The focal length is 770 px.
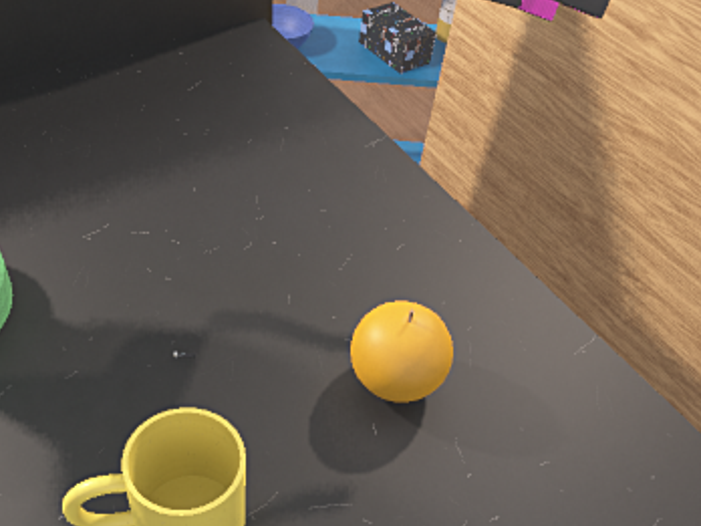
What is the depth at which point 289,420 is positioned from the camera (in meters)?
0.527

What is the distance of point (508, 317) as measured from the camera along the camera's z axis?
2.035 feet

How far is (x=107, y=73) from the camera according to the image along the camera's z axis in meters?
0.803

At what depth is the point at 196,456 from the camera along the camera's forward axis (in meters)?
0.467

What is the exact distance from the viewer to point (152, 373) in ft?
1.776

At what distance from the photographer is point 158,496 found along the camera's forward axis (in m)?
0.470

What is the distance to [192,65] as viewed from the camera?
2.721ft
